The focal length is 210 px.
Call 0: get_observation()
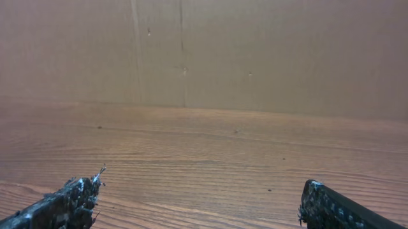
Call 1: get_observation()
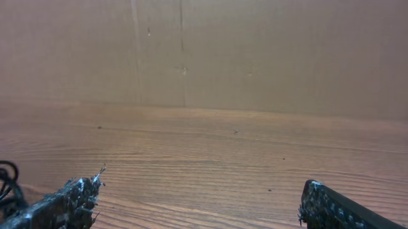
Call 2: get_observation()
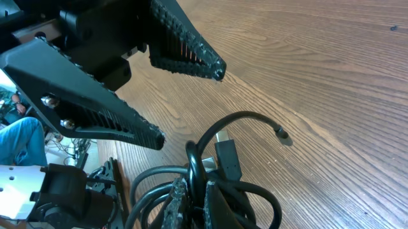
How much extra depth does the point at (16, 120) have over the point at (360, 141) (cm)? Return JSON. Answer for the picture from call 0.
{"estimate_cm": 14.6}
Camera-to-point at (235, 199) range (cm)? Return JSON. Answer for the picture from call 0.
{"estimate_cm": 32.1}
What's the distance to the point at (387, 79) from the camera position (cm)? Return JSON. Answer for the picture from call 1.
{"estimate_cm": 52.1}
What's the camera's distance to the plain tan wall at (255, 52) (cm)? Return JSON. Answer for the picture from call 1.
{"estimate_cm": 55.8}
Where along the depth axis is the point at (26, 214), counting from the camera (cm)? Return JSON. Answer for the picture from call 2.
{"estimate_cm": 29.1}
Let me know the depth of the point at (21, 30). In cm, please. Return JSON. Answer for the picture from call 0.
{"estimate_cm": 66.9}
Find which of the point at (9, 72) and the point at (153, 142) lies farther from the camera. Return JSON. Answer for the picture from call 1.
{"estimate": "point at (9, 72)"}
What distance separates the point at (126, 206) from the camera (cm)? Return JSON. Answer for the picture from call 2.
{"estimate_cm": 42.9}
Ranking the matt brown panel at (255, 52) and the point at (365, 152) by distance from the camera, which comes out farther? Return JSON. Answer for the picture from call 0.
{"estimate": "matt brown panel at (255, 52)"}
